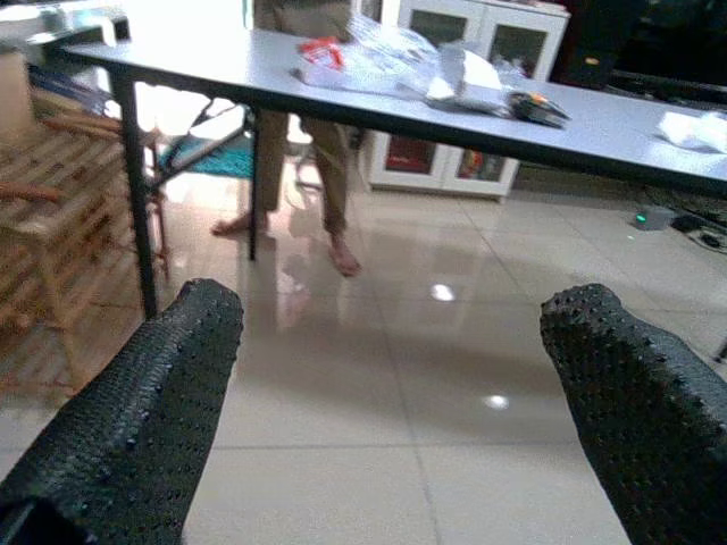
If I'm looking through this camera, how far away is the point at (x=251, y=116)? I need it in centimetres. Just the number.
120.9
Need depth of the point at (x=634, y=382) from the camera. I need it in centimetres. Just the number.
7.2
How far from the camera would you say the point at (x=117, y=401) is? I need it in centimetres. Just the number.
6.0
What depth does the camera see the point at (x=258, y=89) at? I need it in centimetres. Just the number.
61.1
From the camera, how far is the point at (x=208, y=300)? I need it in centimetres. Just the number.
8.9
